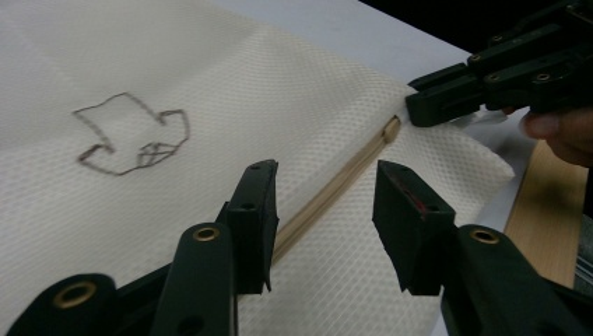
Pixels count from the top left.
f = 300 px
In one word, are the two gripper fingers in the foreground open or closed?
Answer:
Open
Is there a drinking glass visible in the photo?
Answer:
No, there is not.
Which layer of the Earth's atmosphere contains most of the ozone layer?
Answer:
The stratosphere
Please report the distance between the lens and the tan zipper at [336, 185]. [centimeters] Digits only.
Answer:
17.1
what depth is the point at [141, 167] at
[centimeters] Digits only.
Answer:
17.5
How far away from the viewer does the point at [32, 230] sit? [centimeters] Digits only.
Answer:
14.2
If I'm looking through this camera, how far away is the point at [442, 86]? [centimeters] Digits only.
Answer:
18.8
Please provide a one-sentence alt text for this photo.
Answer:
Dark gripper fingers are positioned over a white textured fabric item with a tan zipper, with a thin dark chain lying to the left.
